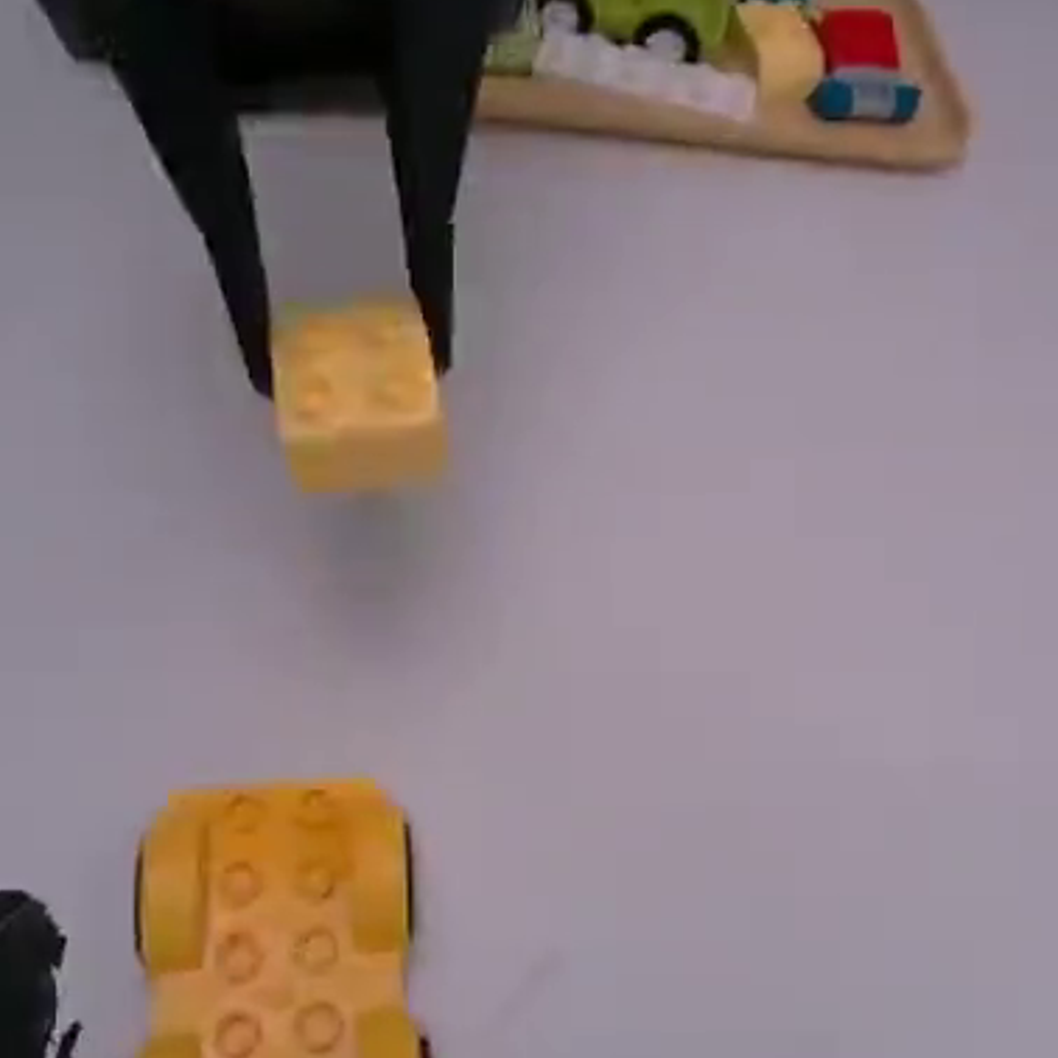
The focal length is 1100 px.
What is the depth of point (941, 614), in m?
0.342
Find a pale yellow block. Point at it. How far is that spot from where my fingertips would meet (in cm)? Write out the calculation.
Where the fingertips would meet: pixel (582, 952), depth ≈ 9.5 cm
Pale yellow block: pixel (356, 396), depth ≈ 21.7 cm
Ahead = object depth − fingertip depth = 21.7 − 9.5 = 12.2 cm
Right of the fingertips ≈ -4.4 cm
Down from the fingertips ≈ -6.5 cm
Straight-line distance = √(ahead² + right² + down²) = √(12.2² + (-4.4)² + (-6.5)²) = 14.5 cm
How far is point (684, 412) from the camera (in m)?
0.373
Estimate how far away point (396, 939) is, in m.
0.235
